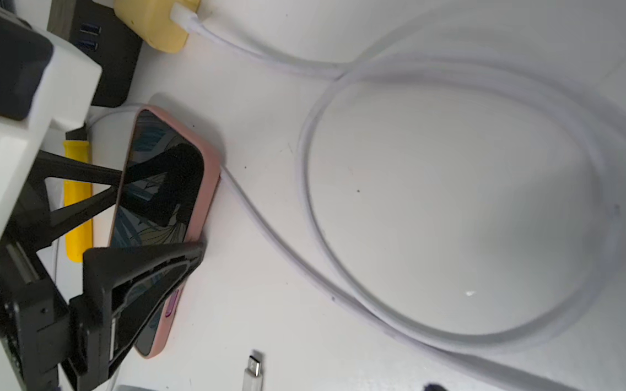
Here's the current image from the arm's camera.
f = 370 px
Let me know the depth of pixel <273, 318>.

approximately 191mm

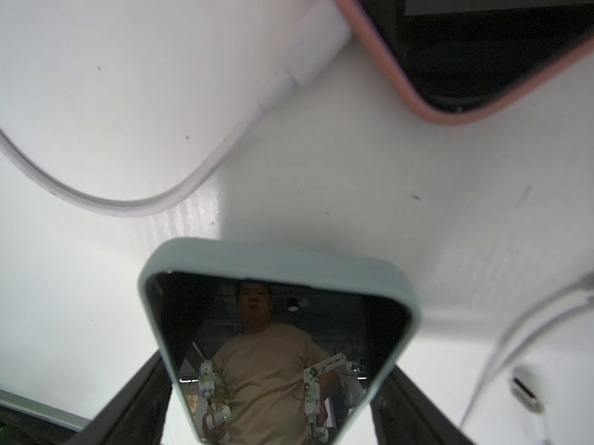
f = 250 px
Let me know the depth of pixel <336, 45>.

approximately 62mm

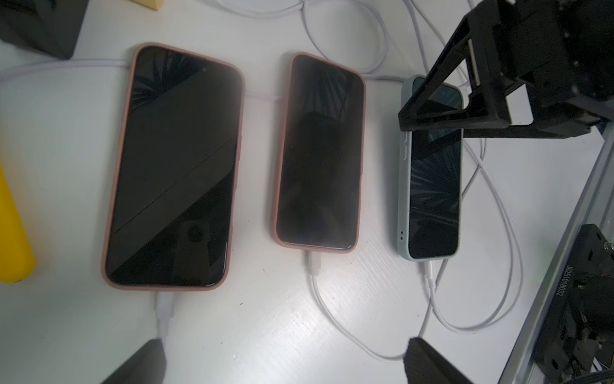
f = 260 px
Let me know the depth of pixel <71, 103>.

approximately 152mm

